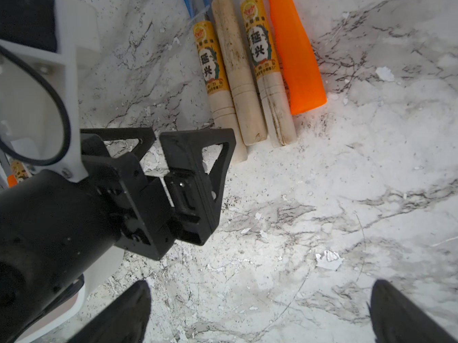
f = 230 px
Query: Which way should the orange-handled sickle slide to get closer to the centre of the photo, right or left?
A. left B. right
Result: A
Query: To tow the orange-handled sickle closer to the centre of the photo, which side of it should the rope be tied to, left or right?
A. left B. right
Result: A
